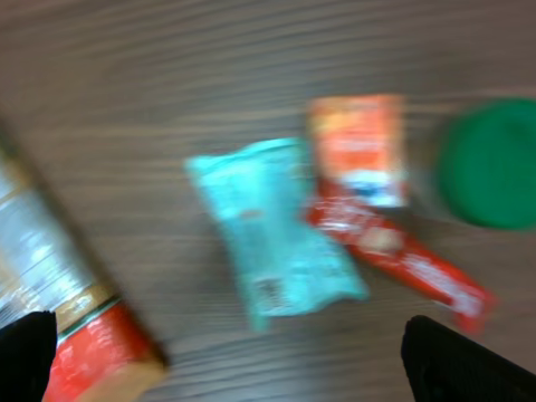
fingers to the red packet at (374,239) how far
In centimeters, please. Approximately 17.2 cm
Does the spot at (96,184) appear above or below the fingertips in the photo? Above
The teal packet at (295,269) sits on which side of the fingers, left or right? Right
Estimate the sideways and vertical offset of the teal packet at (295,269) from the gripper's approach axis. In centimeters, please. 4.3 cm to the right, then 7.5 cm down
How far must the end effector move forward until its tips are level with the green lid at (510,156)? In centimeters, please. Approximately 10.0 cm
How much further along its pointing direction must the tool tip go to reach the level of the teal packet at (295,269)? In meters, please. Approximately 0.134 m
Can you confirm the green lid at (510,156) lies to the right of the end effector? Yes
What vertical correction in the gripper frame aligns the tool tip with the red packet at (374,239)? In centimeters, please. 5.2 cm down
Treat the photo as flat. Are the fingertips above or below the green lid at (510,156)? Below
